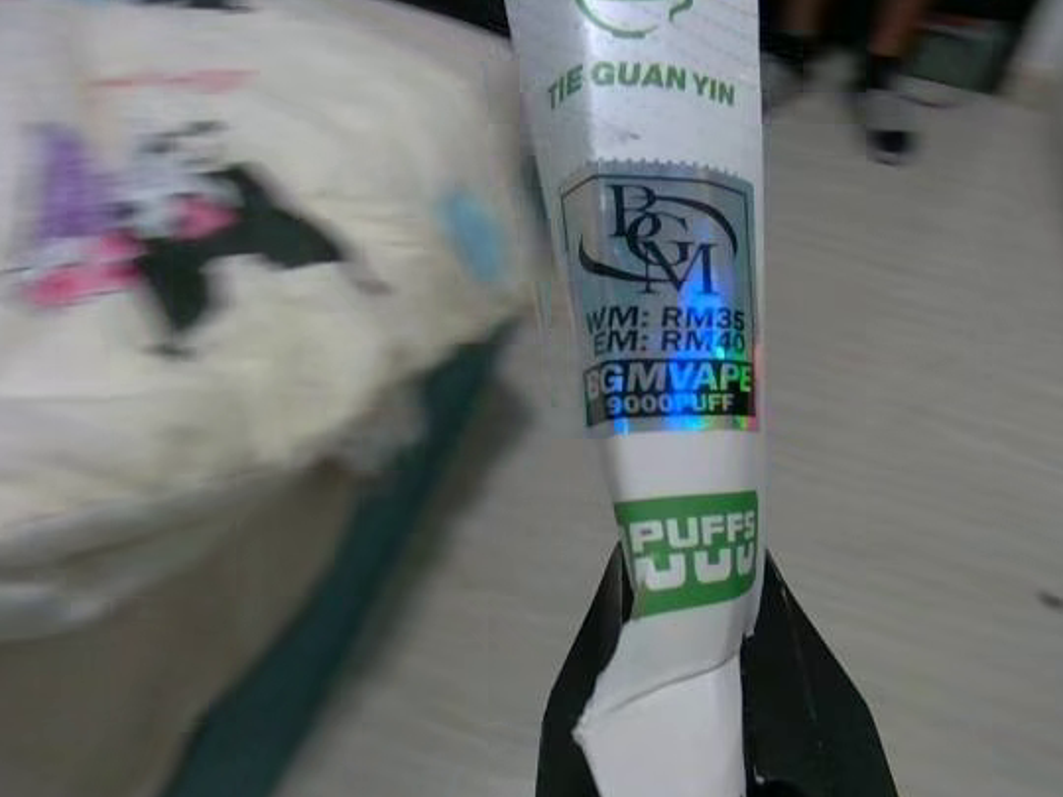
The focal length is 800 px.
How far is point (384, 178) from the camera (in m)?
0.601
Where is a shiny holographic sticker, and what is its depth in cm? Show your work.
Pixel: (660, 241)
Endpoints: (656, 164), (664, 429)
Apparent size = sqrt((664 - 656)^2 + (429 - 164)^2) = 265 px
Real size: about 2.5 cm
Depth = focal length * real size / apparent size = 800 * 2.5 / 265 = 7.5 cm
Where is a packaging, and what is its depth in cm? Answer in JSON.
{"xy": [638, 60], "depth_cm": 7.4}
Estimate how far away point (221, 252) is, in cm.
50.4
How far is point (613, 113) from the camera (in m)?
0.073
